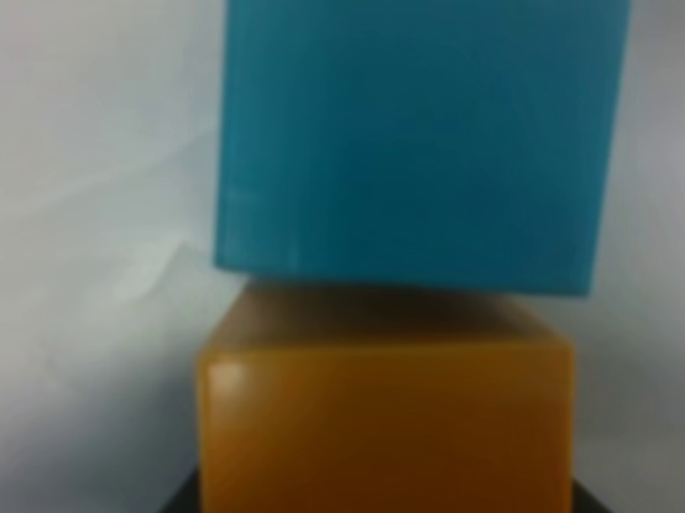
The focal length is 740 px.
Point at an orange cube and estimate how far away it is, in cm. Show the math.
Location: (386, 469)
Endpoints: (200, 438), (570, 438)
Size in pixels = 570 - 200 = 370 px
True size ≈ 4.1 cm
Depth = focal length × true size / size in pixels = 740 × 4.1 / 370 = 8.2 cm
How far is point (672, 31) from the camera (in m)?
0.126
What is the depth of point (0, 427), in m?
0.131
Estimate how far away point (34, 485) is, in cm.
13.2
